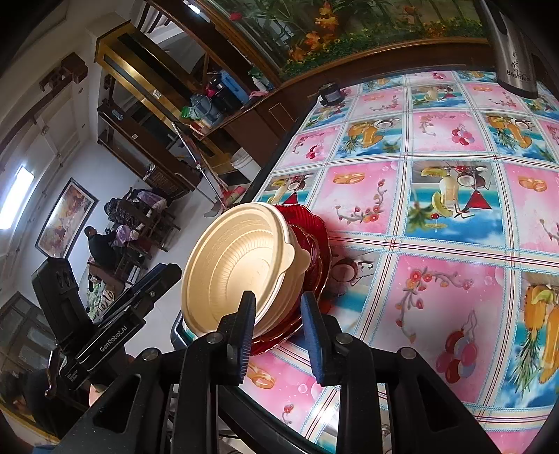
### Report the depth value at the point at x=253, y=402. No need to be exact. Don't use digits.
eight inches

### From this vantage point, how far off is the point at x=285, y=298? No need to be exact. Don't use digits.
seven inches

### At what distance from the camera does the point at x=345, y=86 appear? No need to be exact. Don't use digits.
twenty-one inches

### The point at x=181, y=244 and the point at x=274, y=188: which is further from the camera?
the point at x=181, y=244

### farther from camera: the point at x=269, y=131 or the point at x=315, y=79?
the point at x=269, y=131

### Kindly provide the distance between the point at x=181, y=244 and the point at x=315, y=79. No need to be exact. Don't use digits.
ninety-six inches

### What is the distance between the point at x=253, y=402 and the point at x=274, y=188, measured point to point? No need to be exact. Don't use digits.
fifteen inches

